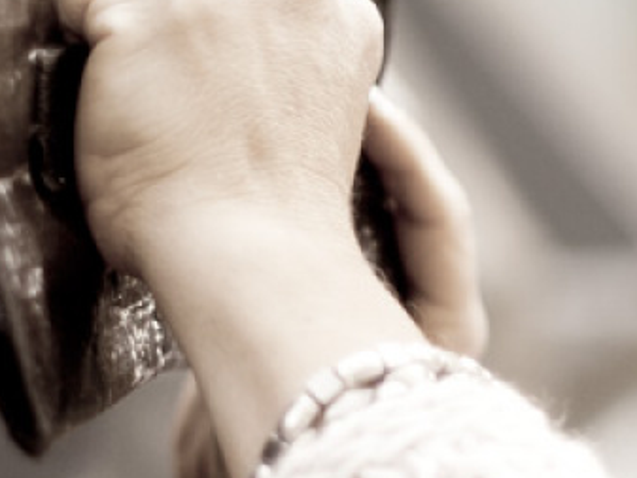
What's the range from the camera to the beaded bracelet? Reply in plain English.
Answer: It's roughly 35.4 inches from the lens.
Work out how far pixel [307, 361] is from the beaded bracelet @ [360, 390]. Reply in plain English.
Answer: Straight line: 0.6 inches.
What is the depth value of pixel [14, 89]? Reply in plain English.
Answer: Approximately 34.4 inches.
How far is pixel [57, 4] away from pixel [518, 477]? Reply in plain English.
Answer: Estimated: 6.4 inches.
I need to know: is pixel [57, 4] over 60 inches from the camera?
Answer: Nope.
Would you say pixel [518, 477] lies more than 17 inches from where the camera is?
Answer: Yep.
